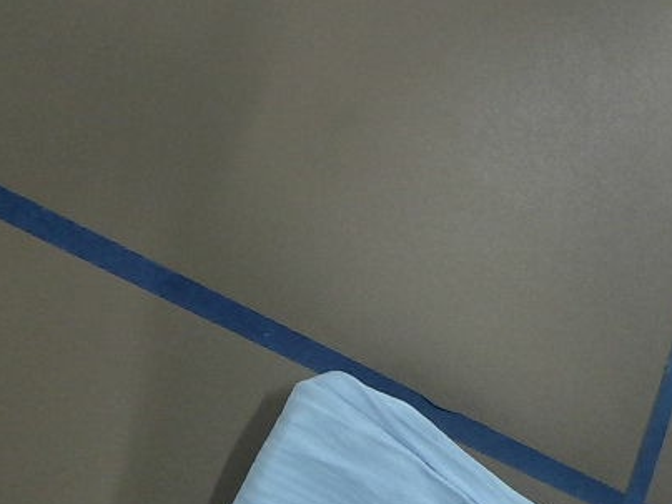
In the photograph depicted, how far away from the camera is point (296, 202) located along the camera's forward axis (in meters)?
0.290

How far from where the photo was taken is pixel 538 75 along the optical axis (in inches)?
12.72

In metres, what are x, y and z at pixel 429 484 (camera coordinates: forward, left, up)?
(0.279, -0.034, -0.083)

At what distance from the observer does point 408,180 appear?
303 mm

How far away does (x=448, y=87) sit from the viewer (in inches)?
12.26

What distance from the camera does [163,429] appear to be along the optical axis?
0.884 ft

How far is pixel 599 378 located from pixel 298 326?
0.420 feet

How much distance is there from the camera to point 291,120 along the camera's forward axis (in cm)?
29.3

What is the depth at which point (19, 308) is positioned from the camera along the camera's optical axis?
0.857ft

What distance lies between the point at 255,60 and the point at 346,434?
0.141 m

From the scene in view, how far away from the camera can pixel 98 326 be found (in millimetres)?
267

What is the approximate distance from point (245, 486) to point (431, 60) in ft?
0.582

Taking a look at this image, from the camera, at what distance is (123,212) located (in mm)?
273

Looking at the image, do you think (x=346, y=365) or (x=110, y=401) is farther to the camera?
(x=346, y=365)

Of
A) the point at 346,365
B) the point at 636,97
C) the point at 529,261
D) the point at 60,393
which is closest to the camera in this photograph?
the point at 60,393

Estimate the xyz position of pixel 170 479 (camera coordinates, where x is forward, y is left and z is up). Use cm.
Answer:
(26.9, 5.6, -7.7)

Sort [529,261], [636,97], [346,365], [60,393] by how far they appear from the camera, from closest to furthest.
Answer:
1. [60,393]
2. [346,365]
3. [529,261]
4. [636,97]

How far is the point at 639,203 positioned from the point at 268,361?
0.174m

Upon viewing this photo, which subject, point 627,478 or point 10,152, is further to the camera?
point 627,478

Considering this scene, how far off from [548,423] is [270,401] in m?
0.112

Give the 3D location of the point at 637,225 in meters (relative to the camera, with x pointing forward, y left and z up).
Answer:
(0.329, -0.130, 0.011)

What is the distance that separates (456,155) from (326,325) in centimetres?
8.7

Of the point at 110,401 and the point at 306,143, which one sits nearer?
the point at 110,401
